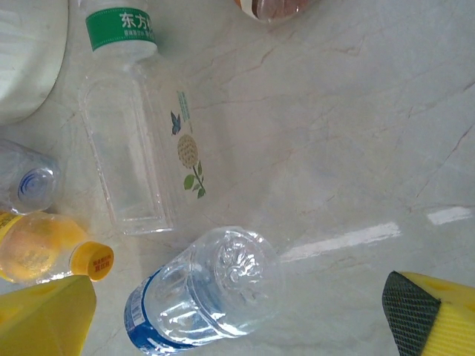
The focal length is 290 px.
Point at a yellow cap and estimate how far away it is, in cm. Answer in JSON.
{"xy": [93, 259], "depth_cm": 23.1}
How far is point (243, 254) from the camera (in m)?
0.183
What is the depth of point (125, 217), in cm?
18.0
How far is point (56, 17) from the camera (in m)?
0.212
